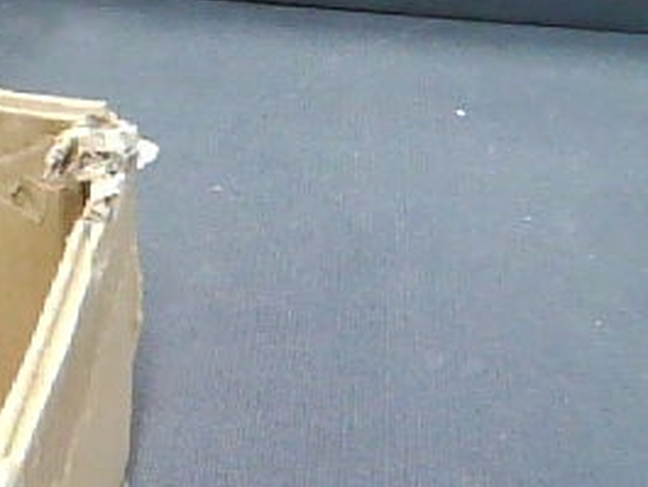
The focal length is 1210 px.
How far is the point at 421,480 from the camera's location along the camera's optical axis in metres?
0.543

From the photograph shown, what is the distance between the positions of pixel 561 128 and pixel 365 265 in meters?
0.207

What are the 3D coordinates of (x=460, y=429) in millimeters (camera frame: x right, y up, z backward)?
(64, -87, -572)

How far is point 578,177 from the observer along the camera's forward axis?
763mm

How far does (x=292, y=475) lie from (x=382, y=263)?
17.3 centimetres

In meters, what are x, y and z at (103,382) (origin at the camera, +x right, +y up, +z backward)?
(-0.070, -0.044, -0.379)

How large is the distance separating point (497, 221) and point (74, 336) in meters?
0.438

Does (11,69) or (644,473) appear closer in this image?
(644,473)

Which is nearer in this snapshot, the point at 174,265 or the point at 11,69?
the point at 174,265

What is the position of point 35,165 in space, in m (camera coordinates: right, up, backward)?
(-0.096, 0.026, -0.398)

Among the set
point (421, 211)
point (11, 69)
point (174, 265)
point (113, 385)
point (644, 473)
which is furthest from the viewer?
point (11, 69)

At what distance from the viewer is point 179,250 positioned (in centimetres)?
66.6

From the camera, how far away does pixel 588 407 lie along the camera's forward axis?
594 mm

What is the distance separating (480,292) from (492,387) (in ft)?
0.253

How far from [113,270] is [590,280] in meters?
0.372

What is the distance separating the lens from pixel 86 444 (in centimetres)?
36.3

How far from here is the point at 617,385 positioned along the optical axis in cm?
61.0

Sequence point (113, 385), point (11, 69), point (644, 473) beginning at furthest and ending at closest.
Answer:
point (11, 69)
point (644, 473)
point (113, 385)

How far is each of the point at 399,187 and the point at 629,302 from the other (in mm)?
152

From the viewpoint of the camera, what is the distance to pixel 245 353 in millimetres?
603

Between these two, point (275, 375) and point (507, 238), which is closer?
point (275, 375)

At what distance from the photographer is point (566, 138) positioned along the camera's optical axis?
2.623ft

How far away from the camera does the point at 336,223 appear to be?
27.63 inches
